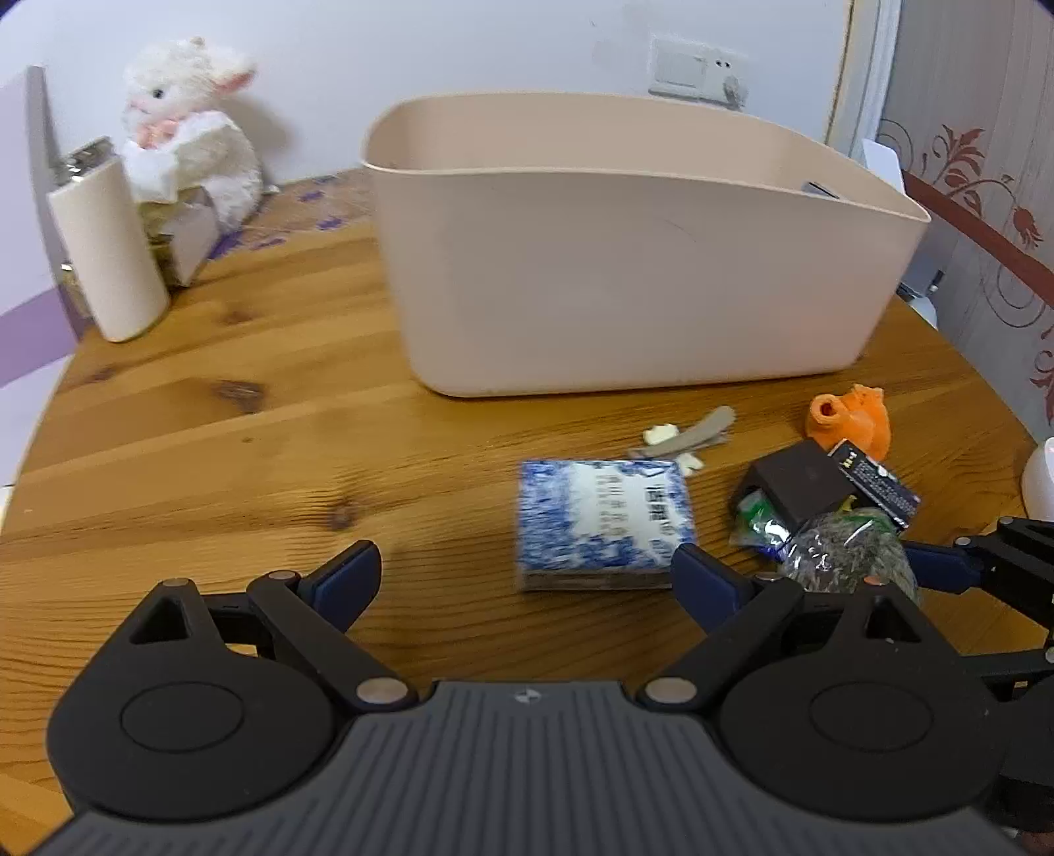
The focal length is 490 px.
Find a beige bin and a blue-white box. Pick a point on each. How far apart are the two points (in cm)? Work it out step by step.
Beige bin: at (626, 263), depth: about 18.0 cm
Blue-white box: at (603, 519), depth: about 17.3 cm
Offset across the image: about 9.7 cm
Depth offset = 18.0 - 17.3 = 0.7 cm
Distance = sqrt(offset across the image^2 + depth offset^2) = sqrt(9.7^2 + 0.7^2) = 9.7 cm
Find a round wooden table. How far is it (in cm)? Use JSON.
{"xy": [230, 461], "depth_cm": 21.2}
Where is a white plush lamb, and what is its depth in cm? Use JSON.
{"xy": [188, 125], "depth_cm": 31.1}
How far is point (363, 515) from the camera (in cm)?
19.7
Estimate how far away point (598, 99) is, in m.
0.295
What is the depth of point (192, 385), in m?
0.248
